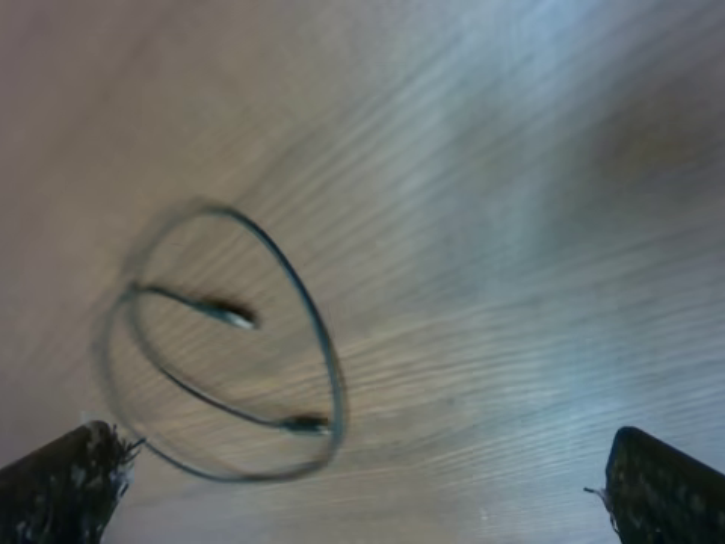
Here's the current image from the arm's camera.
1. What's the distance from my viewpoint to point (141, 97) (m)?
0.292 metres
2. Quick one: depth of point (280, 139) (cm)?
26.8 centimetres
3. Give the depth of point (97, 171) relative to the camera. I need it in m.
0.327 metres
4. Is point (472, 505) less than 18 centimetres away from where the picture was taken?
No
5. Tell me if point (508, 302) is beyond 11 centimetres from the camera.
Yes
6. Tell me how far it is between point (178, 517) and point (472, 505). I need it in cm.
28.2 centimetres
